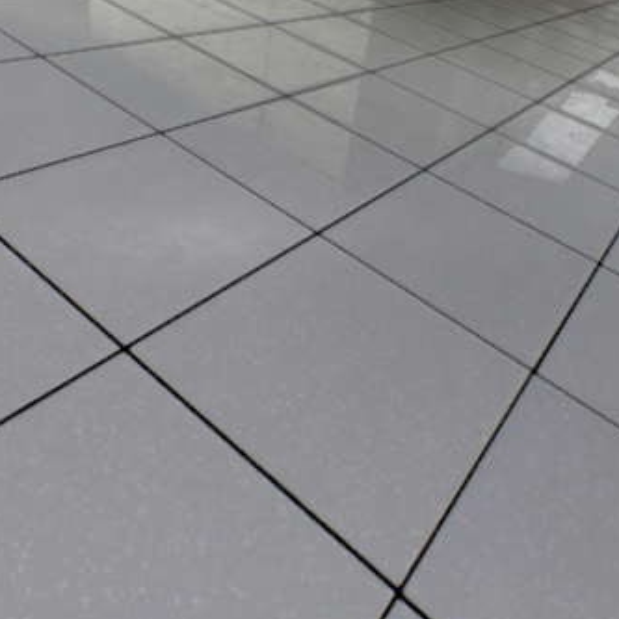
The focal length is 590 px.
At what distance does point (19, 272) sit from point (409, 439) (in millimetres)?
681

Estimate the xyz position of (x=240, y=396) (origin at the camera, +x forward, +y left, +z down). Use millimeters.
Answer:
(913, 101, 121)

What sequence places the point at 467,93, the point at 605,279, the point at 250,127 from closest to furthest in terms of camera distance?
1. the point at 605,279
2. the point at 250,127
3. the point at 467,93

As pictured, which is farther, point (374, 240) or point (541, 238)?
point (541, 238)

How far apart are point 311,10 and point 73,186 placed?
5.98ft

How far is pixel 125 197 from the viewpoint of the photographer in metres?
1.20

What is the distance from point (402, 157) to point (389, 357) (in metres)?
0.79

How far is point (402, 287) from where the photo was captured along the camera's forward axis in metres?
1.19

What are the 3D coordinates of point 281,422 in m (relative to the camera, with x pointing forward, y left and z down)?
(0.90, 0.04, 0.16)

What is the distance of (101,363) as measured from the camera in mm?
899

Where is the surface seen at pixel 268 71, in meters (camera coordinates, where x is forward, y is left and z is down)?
(1.88, 0.14, -0.80)

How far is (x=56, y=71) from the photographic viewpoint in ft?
5.06

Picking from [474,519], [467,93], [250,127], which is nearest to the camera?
[474,519]

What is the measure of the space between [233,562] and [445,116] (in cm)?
161

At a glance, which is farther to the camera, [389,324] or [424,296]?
[424,296]

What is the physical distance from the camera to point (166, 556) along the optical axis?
73 cm

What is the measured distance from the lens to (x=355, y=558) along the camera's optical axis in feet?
2.56

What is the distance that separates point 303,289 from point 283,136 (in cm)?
61

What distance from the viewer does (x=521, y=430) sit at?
0.99m

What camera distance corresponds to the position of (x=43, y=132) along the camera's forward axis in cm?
131

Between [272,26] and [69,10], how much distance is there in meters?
0.76

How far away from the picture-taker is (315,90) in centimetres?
185
